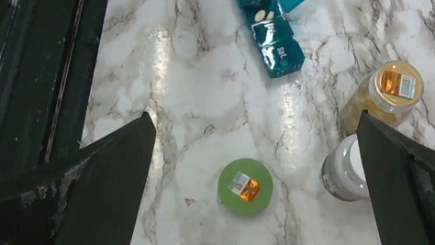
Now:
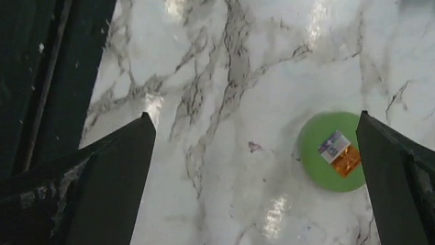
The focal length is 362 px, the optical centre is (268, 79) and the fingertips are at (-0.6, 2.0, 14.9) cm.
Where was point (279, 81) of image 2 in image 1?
[198, 152]
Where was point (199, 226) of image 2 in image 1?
out of view
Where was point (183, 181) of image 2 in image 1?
[142, 239]
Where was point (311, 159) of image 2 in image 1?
[228, 198]
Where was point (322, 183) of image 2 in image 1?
[240, 214]
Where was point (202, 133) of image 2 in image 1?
[151, 201]
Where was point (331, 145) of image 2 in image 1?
[236, 182]
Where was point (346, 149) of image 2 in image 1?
[248, 182]
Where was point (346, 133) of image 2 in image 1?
[245, 171]
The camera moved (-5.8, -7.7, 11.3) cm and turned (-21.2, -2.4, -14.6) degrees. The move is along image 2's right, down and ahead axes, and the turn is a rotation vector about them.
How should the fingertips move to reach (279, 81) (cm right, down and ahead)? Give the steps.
In image 1: (198, 152)
Lens distortion: small
Corrected for the turn = (198, 152) rotated by (21.2, 2.4, 14.6) degrees = (215, 0)
Parallax in y = 0 - 81 = -81 px
Pixels from centre = 0 - 79 = -79 px
Depth = (focal length * move down - pixels from centre * move ahead) / parallax = (362 * (-7.7) - (-79) * 11.3) / (-81) = (-2787.4 - (-892.7)) / (-81) = -1894.7 / (-81) = 23.4 cm
Right of the camera = (x - centre x) * depth / focal length = (279 - 268) * 23.4 / 362 = 0.7 cm
Down from the camera = (y - centre y) * depth / focal length = (81 - 79) * 23.4 / 362 = 0.1 cm
Offset = (right, down, depth) - fingertips = (0.7, 0.1, 23.4) - (-0.6, 2.0, 14.9) = (1.3, -1.9, 8.5) cm
Between the fingers? no
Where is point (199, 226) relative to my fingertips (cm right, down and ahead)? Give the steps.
In image 1: out of view, so can't triangulate
Estimated depth: about 23.1 cm
Right of the camera = (x - centre x) * depth / focal length = (199 - 268) * 23.1 / 362 = -4.4 cm
Down from the camera = (y - centre y) * depth / focal length = (226 - 79) * 23.1 / 362 = 9.4 cm
Offset = (right, down, depth) - fingertips = (-4.4, 9.4, 23.1) - (-0.6, 2.0, 14.9) = (-3.8, 7.4, 8.2) cm
Between the fingers? no
